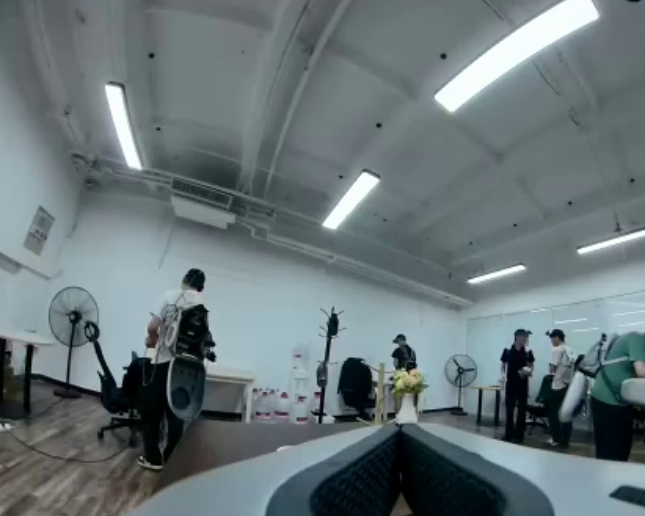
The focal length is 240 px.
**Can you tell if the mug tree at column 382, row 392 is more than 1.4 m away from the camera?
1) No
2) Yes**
1

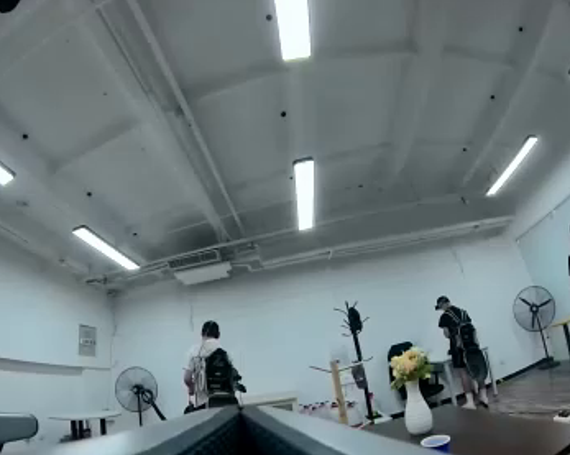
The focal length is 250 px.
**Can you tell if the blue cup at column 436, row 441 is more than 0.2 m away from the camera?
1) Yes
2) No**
1

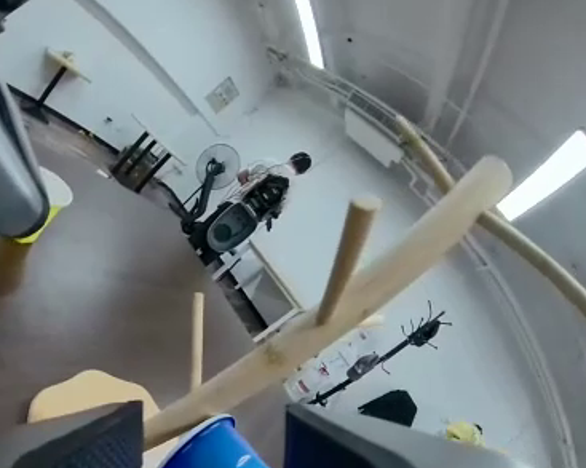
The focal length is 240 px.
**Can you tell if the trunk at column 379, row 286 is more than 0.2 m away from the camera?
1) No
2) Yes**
1

